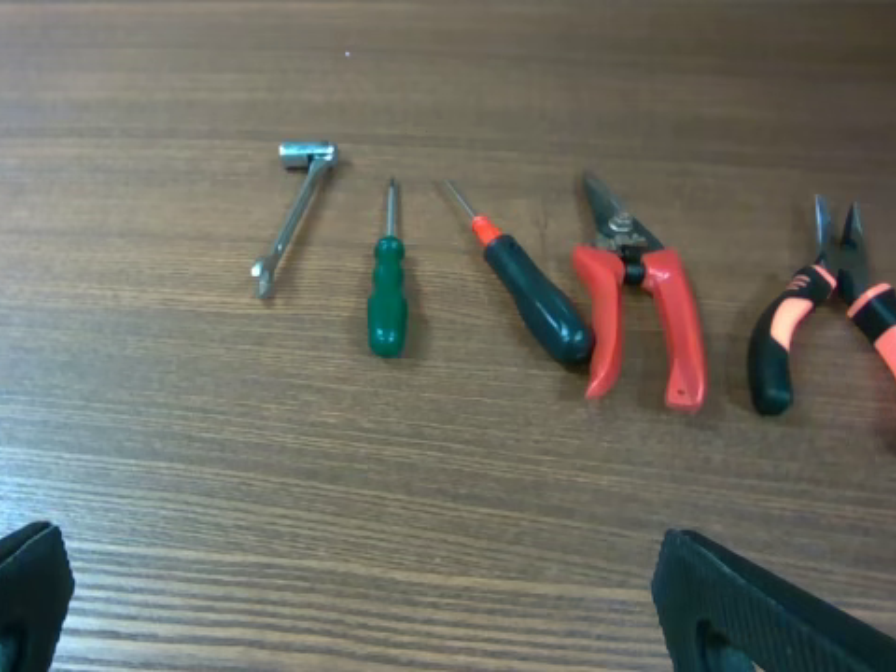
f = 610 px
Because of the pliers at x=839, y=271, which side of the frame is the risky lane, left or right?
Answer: right
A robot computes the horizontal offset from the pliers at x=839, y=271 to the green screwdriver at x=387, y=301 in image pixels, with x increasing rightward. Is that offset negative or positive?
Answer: negative
